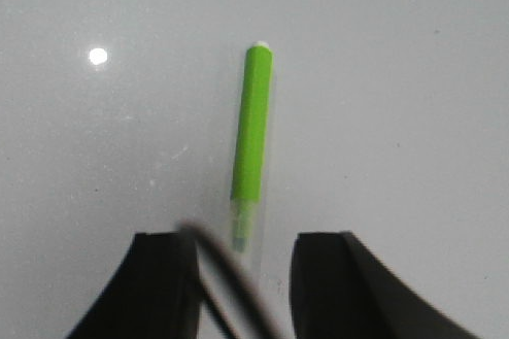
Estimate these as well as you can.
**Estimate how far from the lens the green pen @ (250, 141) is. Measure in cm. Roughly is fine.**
28 cm

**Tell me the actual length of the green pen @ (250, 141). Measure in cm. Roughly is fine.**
12 cm

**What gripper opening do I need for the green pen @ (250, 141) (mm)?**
15 mm

